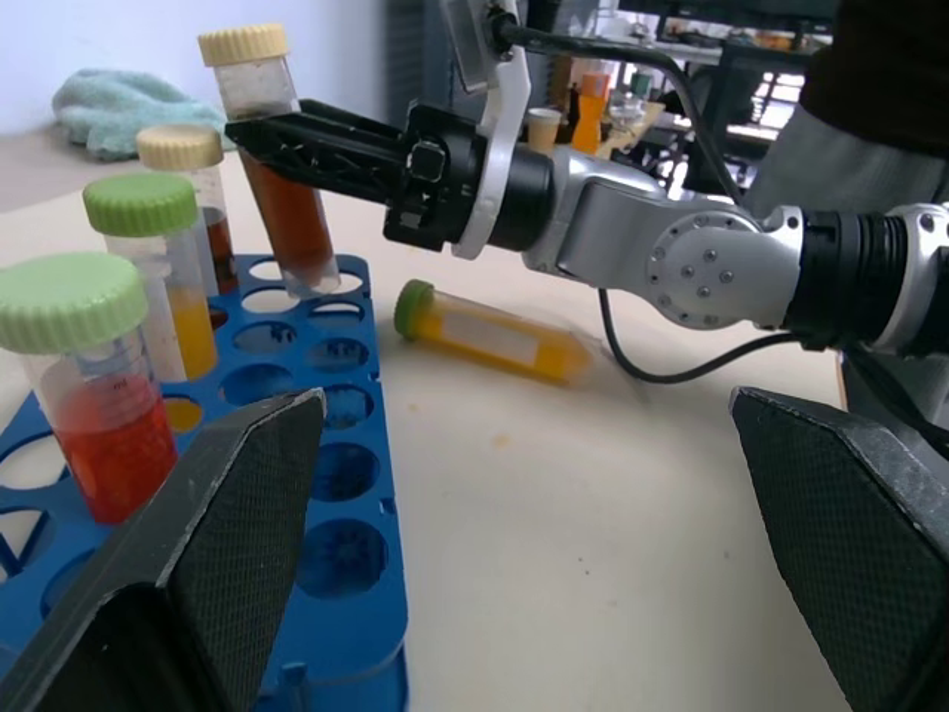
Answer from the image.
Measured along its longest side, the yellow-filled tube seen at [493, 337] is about 11.0cm.
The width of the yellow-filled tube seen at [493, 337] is 3.2cm.
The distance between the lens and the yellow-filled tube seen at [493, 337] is 32.5cm.
